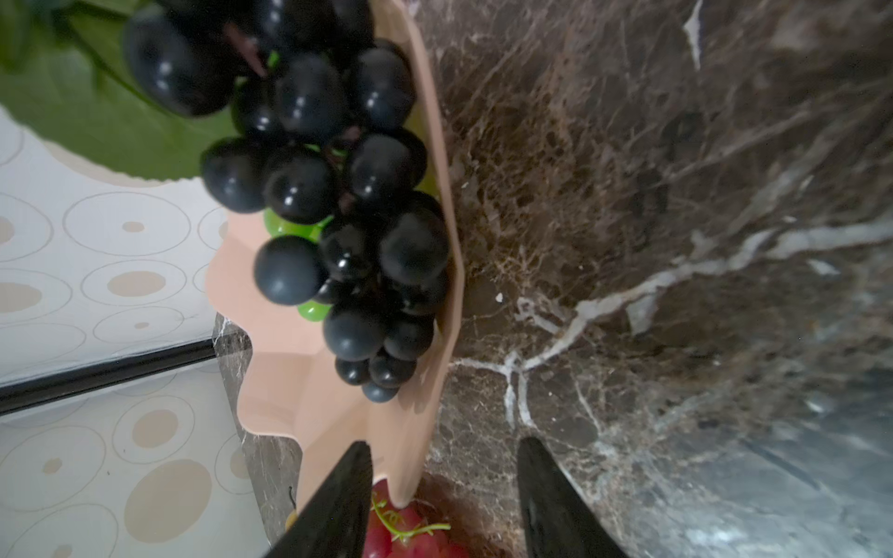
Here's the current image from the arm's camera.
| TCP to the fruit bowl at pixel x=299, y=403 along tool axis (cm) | 8.8 |
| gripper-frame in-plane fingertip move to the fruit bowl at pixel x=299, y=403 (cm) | left: 9.5 / down: 7.6 |
